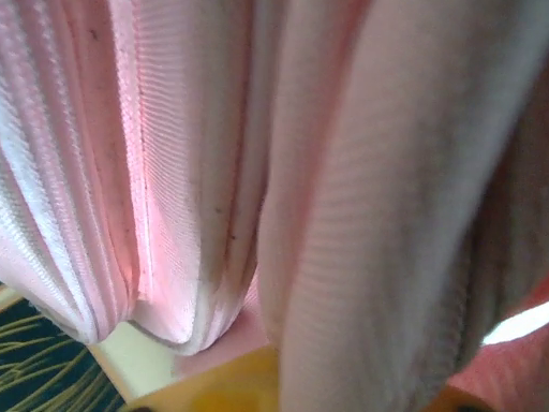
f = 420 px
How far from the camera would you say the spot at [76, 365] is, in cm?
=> 76.2 cm
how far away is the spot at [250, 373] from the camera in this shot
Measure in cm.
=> 7.4 cm
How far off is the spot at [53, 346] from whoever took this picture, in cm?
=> 77.2 cm
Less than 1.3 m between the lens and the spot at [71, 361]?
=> yes
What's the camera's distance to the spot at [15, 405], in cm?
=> 71.6 cm
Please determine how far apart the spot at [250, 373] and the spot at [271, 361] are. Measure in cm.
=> 0.5 cm
